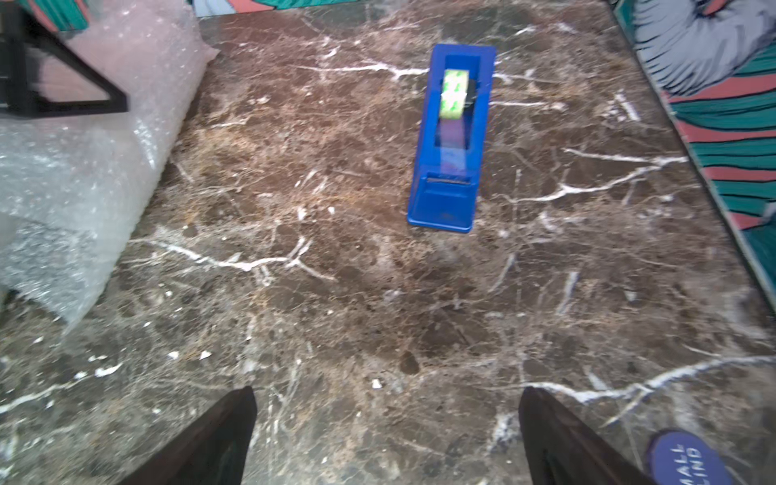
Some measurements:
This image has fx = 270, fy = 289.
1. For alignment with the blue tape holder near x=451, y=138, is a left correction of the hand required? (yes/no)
No.
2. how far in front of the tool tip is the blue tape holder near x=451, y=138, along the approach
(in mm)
182
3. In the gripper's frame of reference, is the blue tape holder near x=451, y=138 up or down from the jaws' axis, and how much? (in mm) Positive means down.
-62
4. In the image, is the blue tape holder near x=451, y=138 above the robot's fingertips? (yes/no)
Yes.
